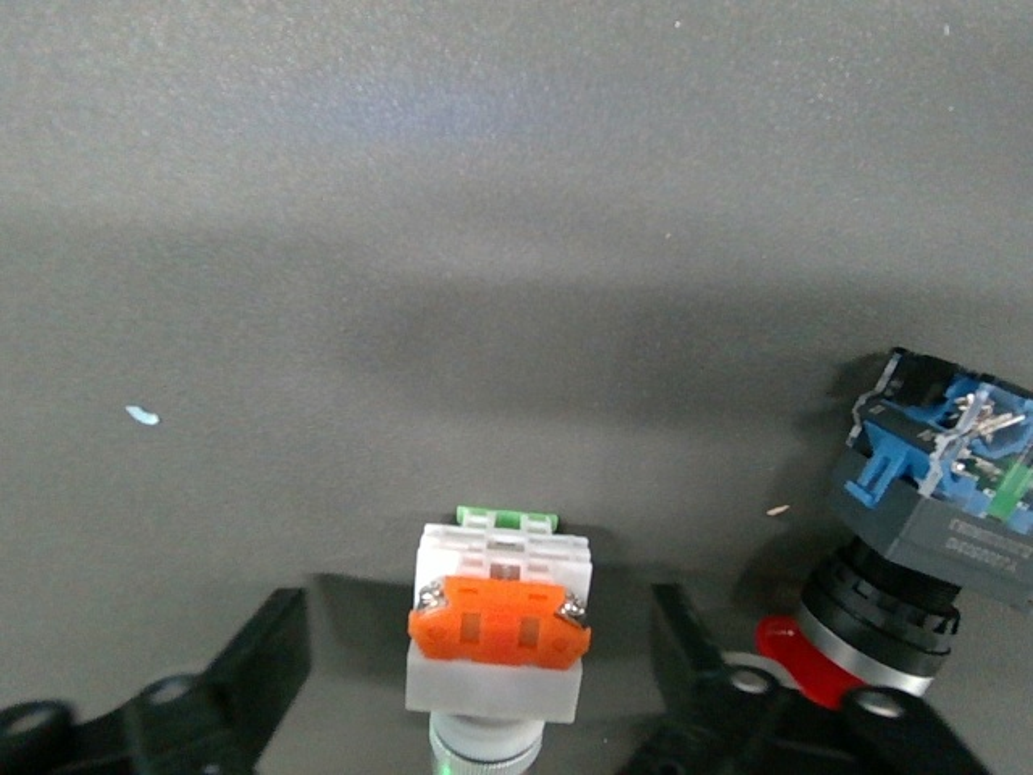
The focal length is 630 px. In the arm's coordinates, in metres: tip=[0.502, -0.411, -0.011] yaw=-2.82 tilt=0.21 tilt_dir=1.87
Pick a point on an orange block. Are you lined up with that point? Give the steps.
Orange block: pixel (494, 622)
Spot straight below the gripper: (482, 630)
Gap right in the image ≈ 0.005 m
Gap up in the image ≈ 0.028 m
Image right, in the arm's axes = (cos(yaw), sin(yaw)) = (cos(-2.82), sin(-2.82)) = (-0.949, -0.316)
Image up, in the arm's axes = (-sin(yaw), cos(yaw)) = (0.316, -0.949)
Move = gap right × image right + gap up × image up = 0.005 × (-0.949, -0.316) + 0.028 × (0.316, -0.949) = (0.004, -0.028) m
Goal = tip + move = (0.502, -0.411) + (0.004, -0.028) = (0.506, -0.439) m
Distance to move = √(0.004² + (-0.028)²) = 0.028 m
Lined up (within 0.02 m)? 0.028 ≥ 0.02, so no
